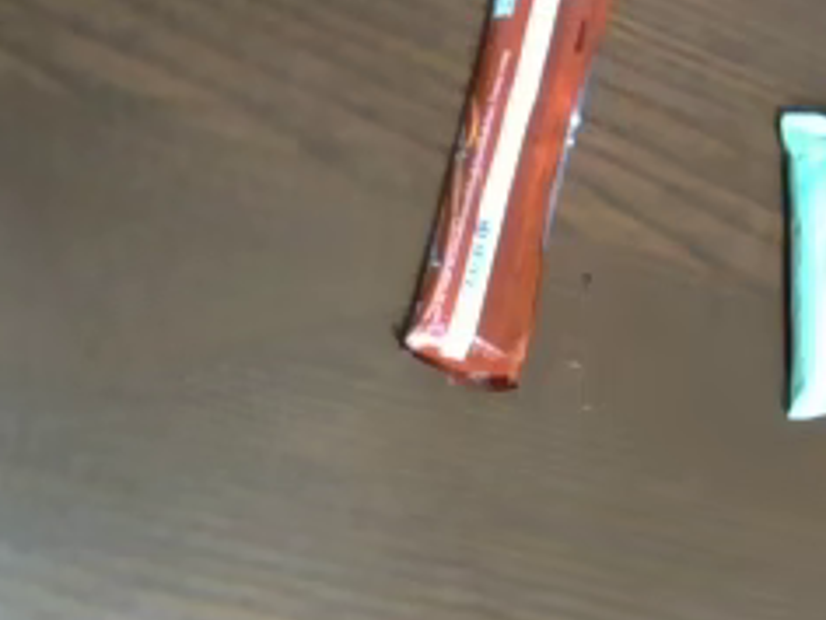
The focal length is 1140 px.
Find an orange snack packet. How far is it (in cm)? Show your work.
Pixel: (463, 334)
Opposite edges: (455, 148), (560, 174)
Size in pixels = √((560 - 455)² + (174 - 148)²) = 108 px
True size ≈ 4.5 cm
Depth = focal length · true size / size in pixels = 1140 · 4.5 / 108 = 47.5 cm
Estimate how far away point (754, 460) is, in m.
0.491
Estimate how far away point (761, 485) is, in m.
0.492
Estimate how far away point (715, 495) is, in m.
0.484
